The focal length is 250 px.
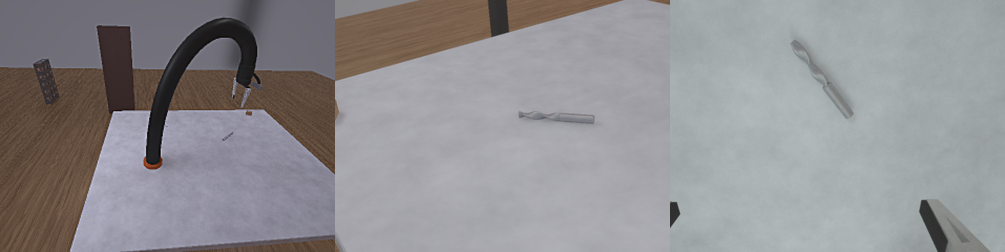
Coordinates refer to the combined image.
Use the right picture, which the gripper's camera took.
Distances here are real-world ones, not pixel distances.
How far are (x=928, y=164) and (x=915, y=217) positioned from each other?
0.321ft

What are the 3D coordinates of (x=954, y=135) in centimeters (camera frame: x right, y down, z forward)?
(15.7, 1.3, 33.9)

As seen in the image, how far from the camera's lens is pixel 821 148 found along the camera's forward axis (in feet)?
1.121

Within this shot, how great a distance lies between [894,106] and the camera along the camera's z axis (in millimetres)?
320

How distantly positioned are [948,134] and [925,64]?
10.2 cm

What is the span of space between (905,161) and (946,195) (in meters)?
0.092

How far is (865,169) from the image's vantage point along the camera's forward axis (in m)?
0.358

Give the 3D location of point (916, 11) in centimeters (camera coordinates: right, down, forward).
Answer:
(8.6, -12.3, 27.5)

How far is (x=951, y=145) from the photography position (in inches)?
13.61

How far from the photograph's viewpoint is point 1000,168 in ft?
1.193

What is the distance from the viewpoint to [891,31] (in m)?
0.282

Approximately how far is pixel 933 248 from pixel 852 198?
0.578 feet

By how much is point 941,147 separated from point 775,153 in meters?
0.224

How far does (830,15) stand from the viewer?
0.274 meters

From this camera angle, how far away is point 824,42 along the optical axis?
0.285 metres

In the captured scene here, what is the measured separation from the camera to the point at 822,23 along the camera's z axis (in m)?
0.277

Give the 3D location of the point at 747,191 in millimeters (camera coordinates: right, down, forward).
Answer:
(-131, 94, 368)
